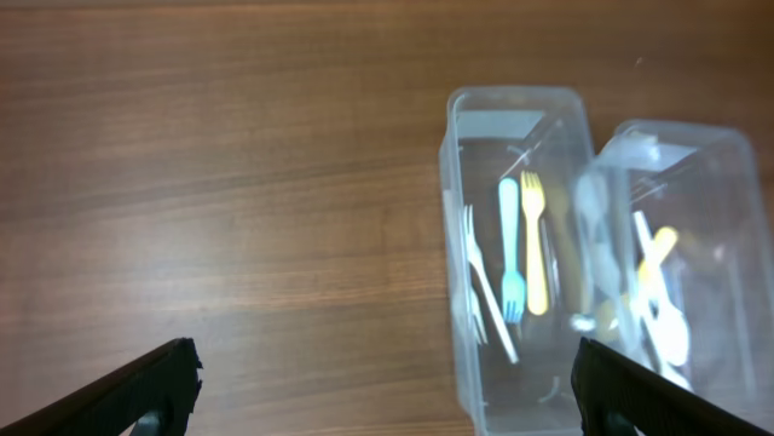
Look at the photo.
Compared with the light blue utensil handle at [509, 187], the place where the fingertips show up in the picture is lower.
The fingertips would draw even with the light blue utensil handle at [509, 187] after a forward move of 13.8 in.
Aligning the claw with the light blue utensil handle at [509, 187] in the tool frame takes 5.5 in right and 3.7 in down.
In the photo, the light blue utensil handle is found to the right of the gripper.
